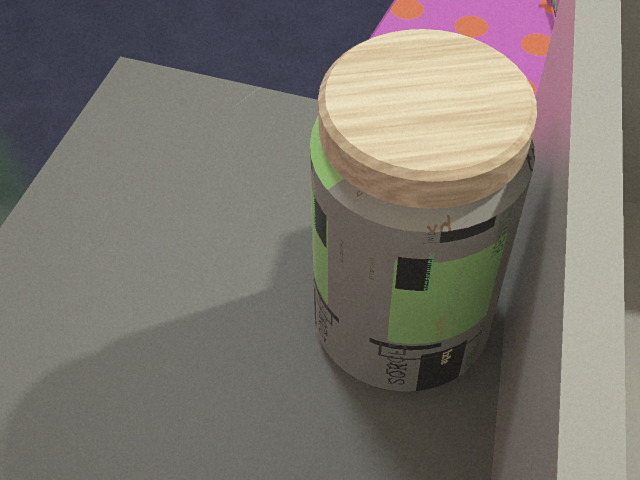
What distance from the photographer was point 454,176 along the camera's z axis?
23.0cm

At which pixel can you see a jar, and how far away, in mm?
(416,203), 238 mm

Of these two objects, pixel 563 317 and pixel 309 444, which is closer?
pixel 563 317

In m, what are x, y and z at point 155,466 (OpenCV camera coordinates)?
(-0.057, 0.079, 0.306)

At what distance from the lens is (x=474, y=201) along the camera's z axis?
0.799 ft

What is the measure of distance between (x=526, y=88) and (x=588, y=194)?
42mm

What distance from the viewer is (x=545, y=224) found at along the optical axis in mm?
259

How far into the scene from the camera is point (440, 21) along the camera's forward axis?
454mm

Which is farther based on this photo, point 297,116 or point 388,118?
point 297,116

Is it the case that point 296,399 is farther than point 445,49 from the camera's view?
Yes

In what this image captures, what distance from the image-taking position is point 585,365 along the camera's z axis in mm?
192

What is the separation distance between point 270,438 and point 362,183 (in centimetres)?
11.5

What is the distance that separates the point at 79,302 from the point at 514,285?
6.65 inches

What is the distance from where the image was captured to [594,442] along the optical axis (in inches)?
7.13

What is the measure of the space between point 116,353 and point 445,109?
0.164 metres

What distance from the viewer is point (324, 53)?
1691 millimetres

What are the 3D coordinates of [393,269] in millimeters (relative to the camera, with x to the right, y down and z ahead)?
(22, 9, 259)

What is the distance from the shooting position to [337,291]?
0.286 m
